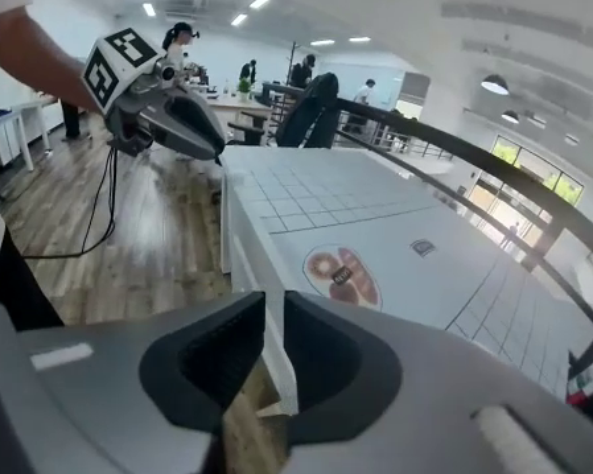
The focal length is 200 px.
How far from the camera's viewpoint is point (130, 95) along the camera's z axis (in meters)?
0.143

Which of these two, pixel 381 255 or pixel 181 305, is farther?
pixel 181 305

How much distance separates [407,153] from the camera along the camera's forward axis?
4.345 meters

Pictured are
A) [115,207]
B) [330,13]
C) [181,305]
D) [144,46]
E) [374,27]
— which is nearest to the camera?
[144,46]

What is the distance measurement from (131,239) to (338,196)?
1356 millimetres

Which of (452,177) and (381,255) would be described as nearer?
(381,255)

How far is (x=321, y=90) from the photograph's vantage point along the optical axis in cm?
106.7

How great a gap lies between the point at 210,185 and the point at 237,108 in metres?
0.871

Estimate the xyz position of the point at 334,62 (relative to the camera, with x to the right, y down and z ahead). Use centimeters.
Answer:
(99.0, -390.7, 348.8)

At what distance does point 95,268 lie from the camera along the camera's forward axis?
876 millimetres

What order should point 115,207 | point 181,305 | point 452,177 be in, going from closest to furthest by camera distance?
point 181,305, point 115,207, point 452,177

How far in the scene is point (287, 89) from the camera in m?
1.856

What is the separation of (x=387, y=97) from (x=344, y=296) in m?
5.046

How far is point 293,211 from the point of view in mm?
477

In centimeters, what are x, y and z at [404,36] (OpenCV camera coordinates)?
(200.5, -328.1, 216.7)

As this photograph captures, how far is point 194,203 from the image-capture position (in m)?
1.569

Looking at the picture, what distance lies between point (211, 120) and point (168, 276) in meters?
1.106

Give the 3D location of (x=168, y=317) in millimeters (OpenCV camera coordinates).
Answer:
(-48, 33, 67)

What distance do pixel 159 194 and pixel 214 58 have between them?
4.370 m

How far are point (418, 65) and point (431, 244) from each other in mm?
4258

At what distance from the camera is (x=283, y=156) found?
75.3 cm

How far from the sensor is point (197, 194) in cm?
167.9

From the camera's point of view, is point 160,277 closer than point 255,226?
No
